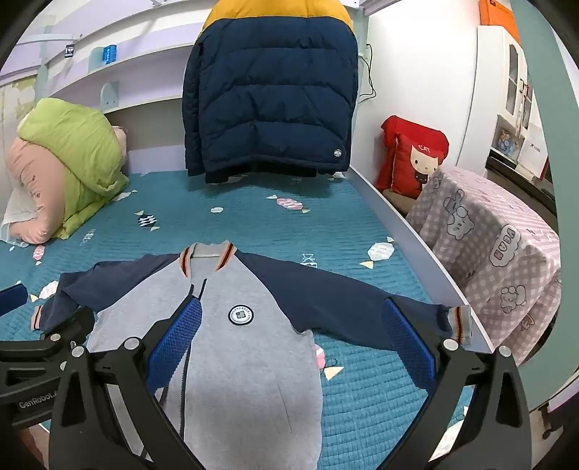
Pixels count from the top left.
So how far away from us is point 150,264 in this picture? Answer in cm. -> 48.5 centimeters.
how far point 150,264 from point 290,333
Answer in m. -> Approximately 0.388 meters.
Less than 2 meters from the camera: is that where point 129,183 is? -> yes
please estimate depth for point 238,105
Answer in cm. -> The camera is 59.9 centimeters from point 238,105.
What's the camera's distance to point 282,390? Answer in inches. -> 11.5 inches from the camera.
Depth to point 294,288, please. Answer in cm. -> Estimated at 47.1 centimeters.
